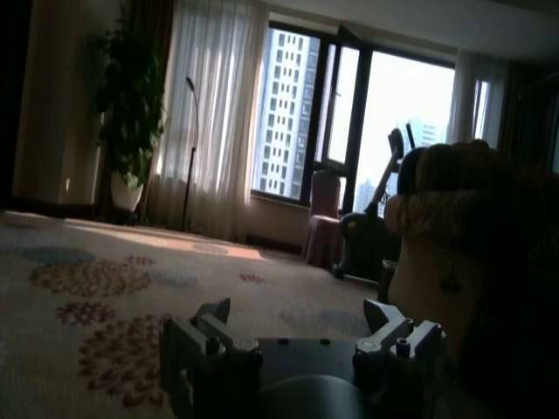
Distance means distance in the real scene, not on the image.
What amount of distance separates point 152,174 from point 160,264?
200.2 centimetres

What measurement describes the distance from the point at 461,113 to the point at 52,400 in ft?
14.521

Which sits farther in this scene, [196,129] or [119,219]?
[196,129]

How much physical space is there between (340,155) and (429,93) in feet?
4.618

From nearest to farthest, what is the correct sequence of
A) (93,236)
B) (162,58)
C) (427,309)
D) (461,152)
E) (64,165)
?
(427,309)
(461,152)
(93,236)
(64,165)
(162,58)

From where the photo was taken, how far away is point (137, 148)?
9.639 feet

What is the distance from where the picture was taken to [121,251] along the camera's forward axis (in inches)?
81.39

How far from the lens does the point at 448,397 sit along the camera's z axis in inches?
44.64

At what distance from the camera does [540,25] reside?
9.228 feet

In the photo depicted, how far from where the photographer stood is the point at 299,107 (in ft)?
12.872

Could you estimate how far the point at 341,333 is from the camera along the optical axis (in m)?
1.528

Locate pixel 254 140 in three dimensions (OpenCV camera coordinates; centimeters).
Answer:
(-36.3, -70.4, 370.9)

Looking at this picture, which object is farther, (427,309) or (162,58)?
(162,58)

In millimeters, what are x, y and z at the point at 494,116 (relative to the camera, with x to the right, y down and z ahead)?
(2793, -950, 3703)

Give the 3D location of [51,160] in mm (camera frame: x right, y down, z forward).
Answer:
(-2211, -378, 2705)

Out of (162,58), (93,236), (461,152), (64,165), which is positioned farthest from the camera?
(162,58)

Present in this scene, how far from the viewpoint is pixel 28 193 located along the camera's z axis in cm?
270.1

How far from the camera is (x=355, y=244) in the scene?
2946 millimetres

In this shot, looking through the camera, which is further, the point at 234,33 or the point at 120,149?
the point at 234,33

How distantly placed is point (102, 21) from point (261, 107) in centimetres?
191.4

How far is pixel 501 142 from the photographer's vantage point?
357.7cm

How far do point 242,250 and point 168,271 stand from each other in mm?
1264

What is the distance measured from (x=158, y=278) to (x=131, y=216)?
1592 millimetres
